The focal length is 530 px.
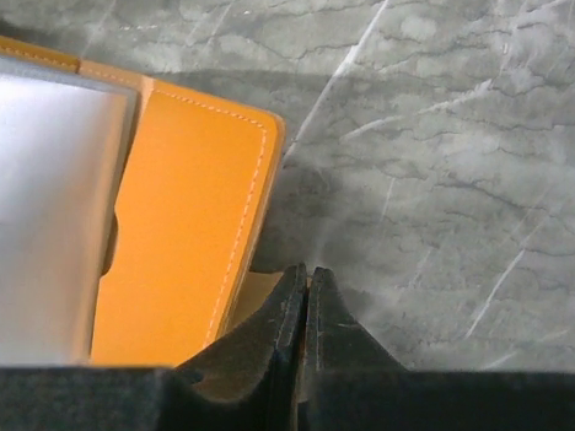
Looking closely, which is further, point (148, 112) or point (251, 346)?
point (148, 112)

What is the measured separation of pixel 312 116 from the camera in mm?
165

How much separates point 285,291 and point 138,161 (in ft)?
0.242

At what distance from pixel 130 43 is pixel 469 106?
11.1 cm

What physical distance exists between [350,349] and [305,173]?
3.48 inches

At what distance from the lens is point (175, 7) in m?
0.174

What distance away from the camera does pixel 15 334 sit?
169 millimetres

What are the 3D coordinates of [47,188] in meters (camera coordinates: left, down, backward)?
(0.071, -0.008, -0.163)

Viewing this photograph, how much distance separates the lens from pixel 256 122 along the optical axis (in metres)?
0.156

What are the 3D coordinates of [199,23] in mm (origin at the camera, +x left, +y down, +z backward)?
(28, -61, -172)

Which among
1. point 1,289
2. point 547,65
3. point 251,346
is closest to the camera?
point 251,346

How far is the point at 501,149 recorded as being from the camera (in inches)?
5.93

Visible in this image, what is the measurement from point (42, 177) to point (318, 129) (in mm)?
83

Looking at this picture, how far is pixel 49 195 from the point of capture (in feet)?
0.536

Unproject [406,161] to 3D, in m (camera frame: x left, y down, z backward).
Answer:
(-0.036, -0.016, -0.159)

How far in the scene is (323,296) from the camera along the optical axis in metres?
0.118

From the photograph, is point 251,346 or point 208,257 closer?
point 251,346

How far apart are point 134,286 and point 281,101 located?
0.243ft

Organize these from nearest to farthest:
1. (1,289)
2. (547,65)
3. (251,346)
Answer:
(251,346) < (547,65) < (1,289)

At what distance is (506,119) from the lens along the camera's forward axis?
0.149 meters

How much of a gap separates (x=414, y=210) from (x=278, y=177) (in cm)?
4.4

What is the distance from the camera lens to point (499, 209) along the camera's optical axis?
15.3 cm

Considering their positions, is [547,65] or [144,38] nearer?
[547,65]
